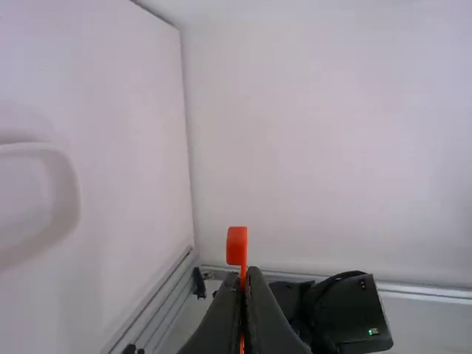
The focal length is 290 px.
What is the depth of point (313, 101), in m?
0.824
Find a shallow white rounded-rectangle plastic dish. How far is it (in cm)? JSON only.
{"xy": [40, 198], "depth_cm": 40.4}
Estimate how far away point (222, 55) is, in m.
0.849
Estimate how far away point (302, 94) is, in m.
0.826
